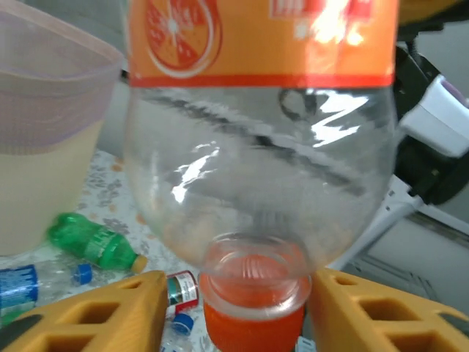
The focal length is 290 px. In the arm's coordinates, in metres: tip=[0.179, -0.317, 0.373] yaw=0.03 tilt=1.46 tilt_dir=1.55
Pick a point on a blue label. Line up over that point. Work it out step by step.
Blue label: pixel (18, 282)
Going straight down, the gripper lands at: (237, 283)
Error right in the picture ≈ -0.163 m
Error up in the picture ≈ 0.170 m
Picture right, in the arm's axes = (cos(yaw), sin(yaw)) = (cos(0.03), sin(0.03)) = (1.000, 0.030)
Picture up, in the arm's axes = (-sin(yaw), cos(yaw)) = (-0.030, 1.000)
Move = error right × picture right + error up × picture up = -0.163 × (1.000, 0.030) + 0.170 × (-0.030, 1.000) = (-0.168, 0.165) m
New position = tip + move = (0.179, -0.317) + (-0.168, 0.165) = (0.011, -0.152) m
Distance to move = √((-0.168)² + 0.165²) = 0.235 m
Lined up to begin with (within 0.02 m)? 0.235 ≥ 0.02, so no
